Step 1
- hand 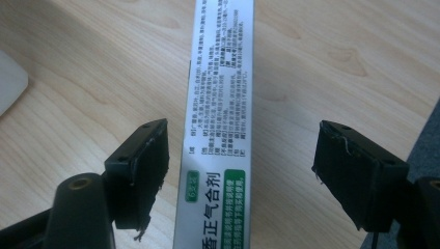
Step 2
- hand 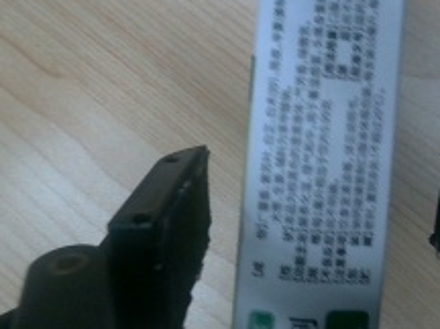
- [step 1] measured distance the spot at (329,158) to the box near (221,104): 1.9 inches
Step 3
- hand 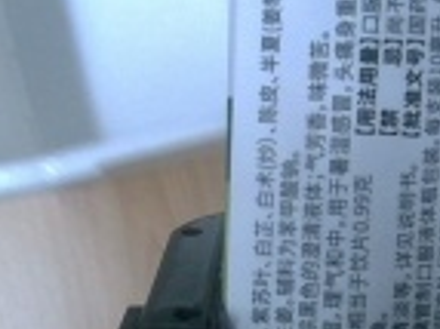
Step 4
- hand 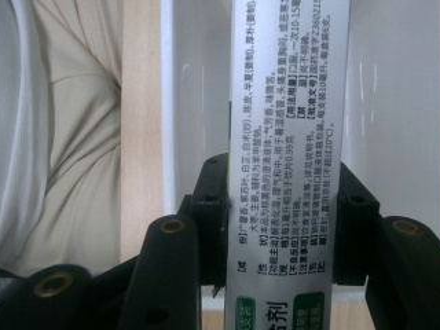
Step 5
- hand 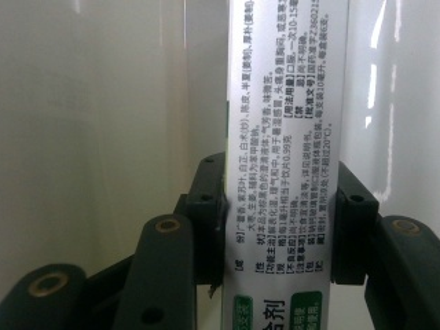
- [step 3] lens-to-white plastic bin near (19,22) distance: 12.7 inches
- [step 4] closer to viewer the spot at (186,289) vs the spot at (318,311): the spot at (186,289)
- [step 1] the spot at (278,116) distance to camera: 7.4 inches
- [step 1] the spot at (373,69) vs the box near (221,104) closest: the box near (221,104)
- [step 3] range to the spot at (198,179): 12.6 inches
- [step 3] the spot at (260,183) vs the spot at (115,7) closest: the spot at (260,183)
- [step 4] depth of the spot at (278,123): 2.9 inches
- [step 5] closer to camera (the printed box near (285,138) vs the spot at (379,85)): the printed box near (285,138)
